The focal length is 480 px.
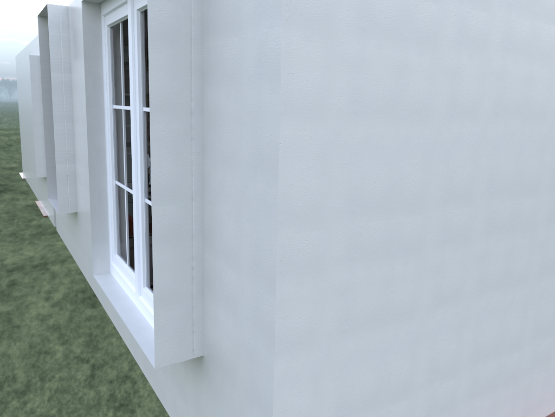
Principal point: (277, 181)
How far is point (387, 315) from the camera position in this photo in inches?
86.9

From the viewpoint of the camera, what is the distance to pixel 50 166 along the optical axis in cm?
629

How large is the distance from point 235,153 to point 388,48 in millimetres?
773

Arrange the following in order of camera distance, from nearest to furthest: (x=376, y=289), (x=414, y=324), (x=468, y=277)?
(x=376, y=289) → (x=414, y=324) → (x=468, y=277)

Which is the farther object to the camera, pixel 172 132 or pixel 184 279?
pixel 184 279

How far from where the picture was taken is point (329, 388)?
6.82 ft

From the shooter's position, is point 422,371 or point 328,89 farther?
point 422,371

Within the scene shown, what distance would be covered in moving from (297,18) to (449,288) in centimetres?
154

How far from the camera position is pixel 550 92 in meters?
2.64

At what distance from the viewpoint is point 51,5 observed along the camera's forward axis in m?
5.19

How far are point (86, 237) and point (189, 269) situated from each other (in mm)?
3260

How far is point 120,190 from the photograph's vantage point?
144 inches

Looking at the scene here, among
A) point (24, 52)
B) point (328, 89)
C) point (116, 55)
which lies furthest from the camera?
point (24, 52)

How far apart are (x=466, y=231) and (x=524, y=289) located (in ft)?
2.35

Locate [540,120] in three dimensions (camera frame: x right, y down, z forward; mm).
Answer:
(1437, -332, 2626)

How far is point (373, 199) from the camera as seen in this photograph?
6.73 ft

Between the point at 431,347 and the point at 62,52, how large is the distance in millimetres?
4845

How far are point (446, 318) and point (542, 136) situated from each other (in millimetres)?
1148

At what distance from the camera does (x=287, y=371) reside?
6.37 feet

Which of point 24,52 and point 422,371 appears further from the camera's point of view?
point 24,52

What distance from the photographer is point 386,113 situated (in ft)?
6.61

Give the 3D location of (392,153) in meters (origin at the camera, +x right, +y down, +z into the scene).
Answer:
(0.49, -0.12, 2.07)

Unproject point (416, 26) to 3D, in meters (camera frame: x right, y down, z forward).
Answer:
(0.59, -0.65, 2.03)
